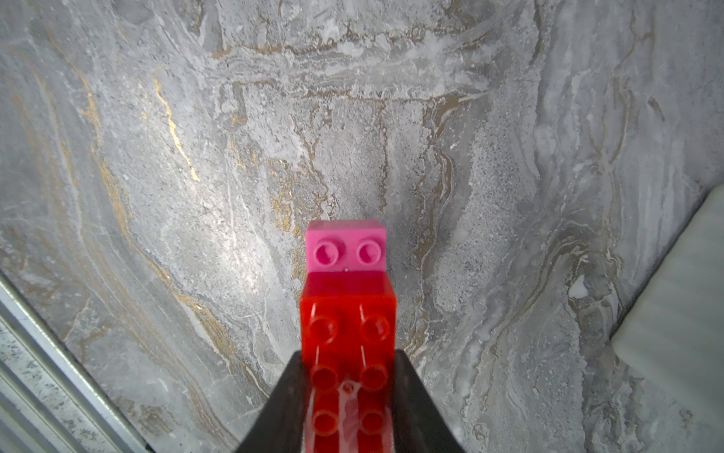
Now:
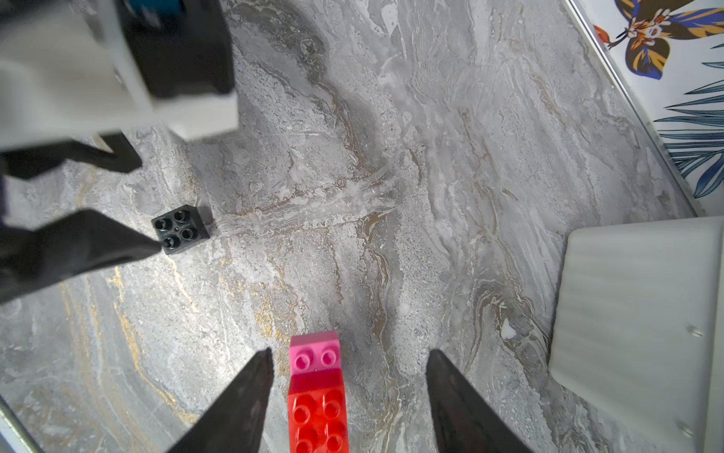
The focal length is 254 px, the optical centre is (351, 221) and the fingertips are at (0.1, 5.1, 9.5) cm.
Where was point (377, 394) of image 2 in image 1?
[403, 323]
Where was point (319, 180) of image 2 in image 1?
[386, 21]
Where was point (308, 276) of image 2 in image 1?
[345, 166]
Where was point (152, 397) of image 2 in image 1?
[143, 268]
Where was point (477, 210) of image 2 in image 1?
[601, 123]
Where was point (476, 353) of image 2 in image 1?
[531, 305]
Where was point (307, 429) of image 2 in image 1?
[331, 351]
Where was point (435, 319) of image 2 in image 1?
[495, 256]
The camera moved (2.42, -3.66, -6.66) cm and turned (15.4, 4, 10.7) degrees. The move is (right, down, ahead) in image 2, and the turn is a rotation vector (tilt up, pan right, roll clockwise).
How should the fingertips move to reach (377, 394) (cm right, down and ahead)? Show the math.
In image 1: (403, 323)
Lens distortion: small
Corrected for the turn = (403, 323) rotated by (-15.4, -4, -10.7) degrees = (419, 399)
Disparity in x = 419 - 377 = 42 px
Pixels from centre = 419 - 351 = 68 px
Depth = (focal length × move right - pixels from centre × move ahead) / disparity = (254 × 2.42 - 68 × (-6.66)) / 42 = (614.68 - (-452.88)) / 42 = 1067.56 / 42 = 25.4 cm
Right of the camera ≈ 2.6 cm
Down from the camera ≈ 16.1 cm
From the fingertips = (right, down, depth) - fingertips = (2.6, 16.1, 25.4) - (0.1, 5.1, 9.5) = (2.5, 11.0, 15.9) cm
Is that point where the fingertips would close? no
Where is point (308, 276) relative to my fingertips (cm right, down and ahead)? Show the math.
In image 1: (345, 166)
Lens distortion: small, but non-square pixels can throw off triangulation
Depth ≈ 25.6 cm
Right of the camera ≈ -4.3 cm
Down from the camera ≈ 5.2 cm
From the fingertips = (right, down, depth) - fingertips = (-4.3, 5.2, 25.6) - (0.1, 5.1, 9.5) = (-4.4, 0.1, 16.1) cm
Is that point where the fingertips would close? no
